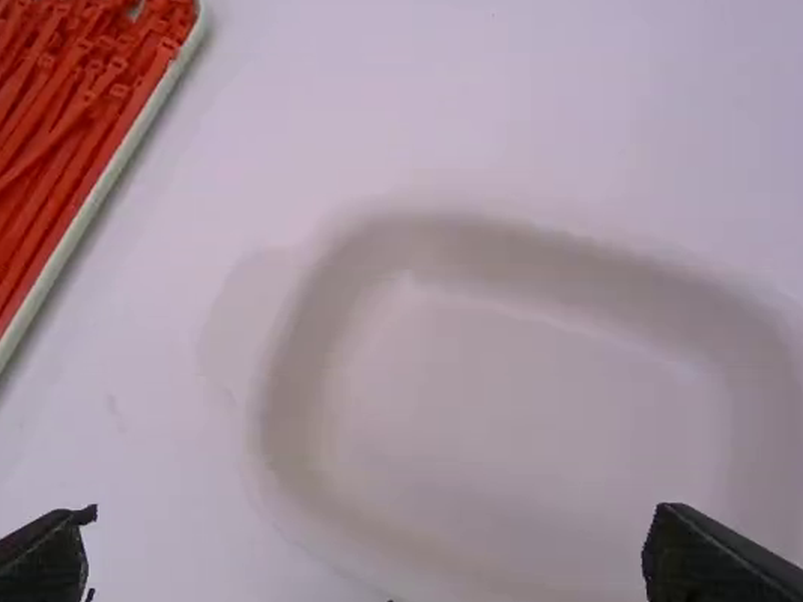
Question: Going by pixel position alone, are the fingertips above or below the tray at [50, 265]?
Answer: below

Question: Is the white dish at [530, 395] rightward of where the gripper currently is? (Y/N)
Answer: Y

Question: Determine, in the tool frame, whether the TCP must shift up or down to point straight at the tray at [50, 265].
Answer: down

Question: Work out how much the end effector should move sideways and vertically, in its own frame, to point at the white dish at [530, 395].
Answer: right by 0.065 m, then down by 0.058 m

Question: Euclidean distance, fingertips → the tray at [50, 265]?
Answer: about 0.240 m

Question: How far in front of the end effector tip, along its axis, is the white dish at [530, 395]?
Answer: about 0.133 m

